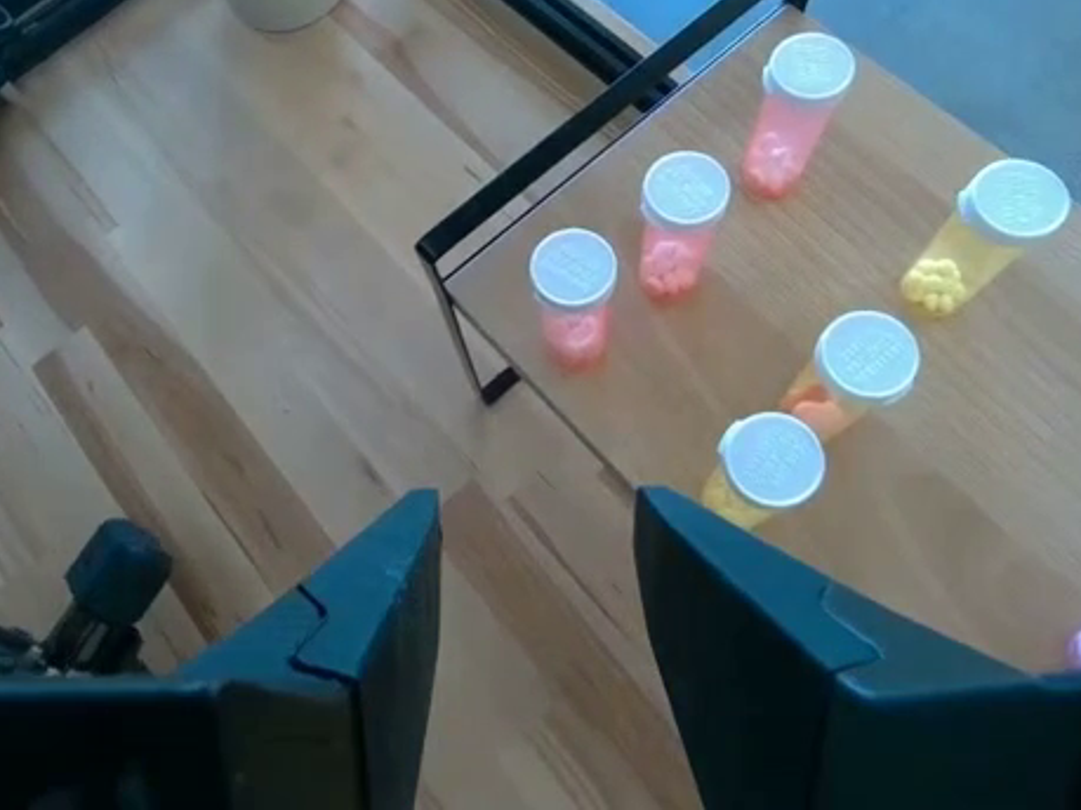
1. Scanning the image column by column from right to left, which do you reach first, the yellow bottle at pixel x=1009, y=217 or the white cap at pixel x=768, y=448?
The yellow bottle.
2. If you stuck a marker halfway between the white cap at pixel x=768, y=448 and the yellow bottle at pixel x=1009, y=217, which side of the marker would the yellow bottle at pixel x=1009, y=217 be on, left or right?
Right.
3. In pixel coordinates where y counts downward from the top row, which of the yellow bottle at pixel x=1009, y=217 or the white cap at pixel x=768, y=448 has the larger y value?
The white cap.
